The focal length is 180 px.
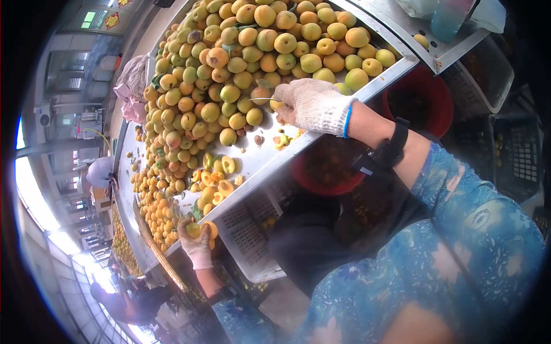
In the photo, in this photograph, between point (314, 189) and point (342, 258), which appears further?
point (314, 189)

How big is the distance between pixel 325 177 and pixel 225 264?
61.0 centimetres

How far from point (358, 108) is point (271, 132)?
0.784 feet

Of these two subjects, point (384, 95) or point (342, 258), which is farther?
point (384, 95)

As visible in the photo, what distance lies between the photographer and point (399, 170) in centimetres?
21.7

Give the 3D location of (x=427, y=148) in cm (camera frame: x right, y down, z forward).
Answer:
(19.0, -2.9, 18.6)

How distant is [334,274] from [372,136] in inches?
9.23

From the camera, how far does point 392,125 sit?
0.20m

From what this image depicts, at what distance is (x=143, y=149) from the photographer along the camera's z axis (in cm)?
76.9

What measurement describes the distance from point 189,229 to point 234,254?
0.37 m

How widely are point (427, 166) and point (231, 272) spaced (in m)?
0.88

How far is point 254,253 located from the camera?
78.1 cm

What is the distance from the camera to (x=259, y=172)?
38.5 centimetres

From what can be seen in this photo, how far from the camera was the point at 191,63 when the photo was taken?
355 mm

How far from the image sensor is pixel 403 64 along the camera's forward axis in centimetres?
23.6

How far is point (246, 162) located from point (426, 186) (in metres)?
0.40

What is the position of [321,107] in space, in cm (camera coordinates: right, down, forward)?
(4.5, -8.2, 22.3)

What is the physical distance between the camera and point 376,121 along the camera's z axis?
0.664 ft

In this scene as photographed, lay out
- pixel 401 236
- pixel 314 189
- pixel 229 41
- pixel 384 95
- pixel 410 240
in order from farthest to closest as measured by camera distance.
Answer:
pixel 314 189 → pixel 384 95 → pixel 229 41 → pixel 401 236 → pixel 410 240

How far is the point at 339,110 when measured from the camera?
215mm

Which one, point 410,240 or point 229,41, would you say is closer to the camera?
point 410,240

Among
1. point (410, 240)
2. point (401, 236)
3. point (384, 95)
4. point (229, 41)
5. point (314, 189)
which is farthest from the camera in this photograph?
point (314, 189)

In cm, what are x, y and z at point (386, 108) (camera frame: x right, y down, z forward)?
(29.2, -17.9, 44.4)
